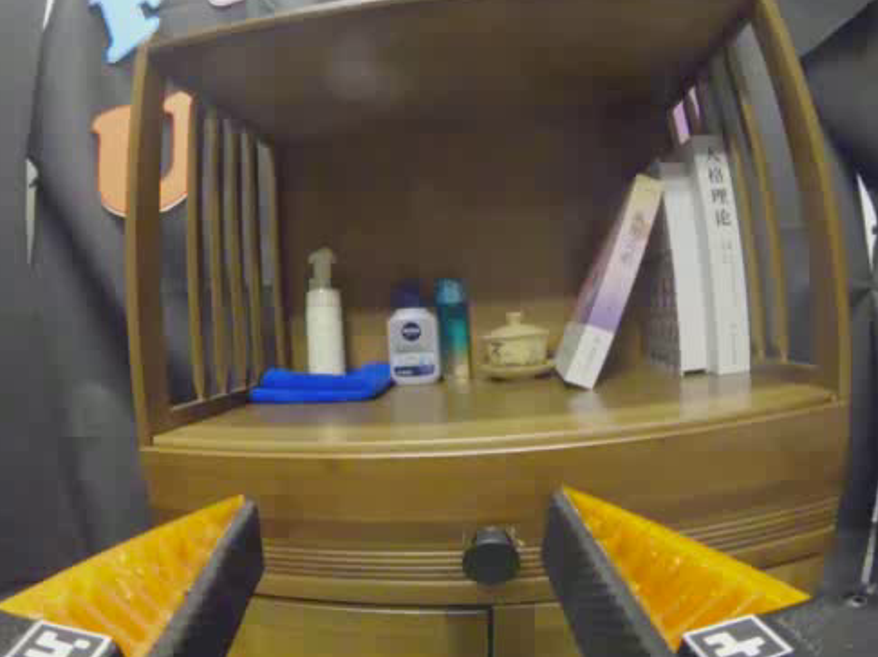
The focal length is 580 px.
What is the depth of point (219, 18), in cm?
122.0
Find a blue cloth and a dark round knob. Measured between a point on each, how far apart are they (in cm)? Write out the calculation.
Blue cloth: pixel (289, 387), depth ≈ 61.9 cm
Dark round knob: pixel (490, 558), depth ≈ 32.8 cm
Difference across the image ≈ 19.3 cm
Depth difference = 61.9 − 32.8 = 29.1 cm
Total distance = √(difference across the image² + depth difference²) = √(19.3² + 29.1²) = 34.9 cm
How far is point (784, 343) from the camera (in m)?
0.446
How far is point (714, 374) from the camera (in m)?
0.509
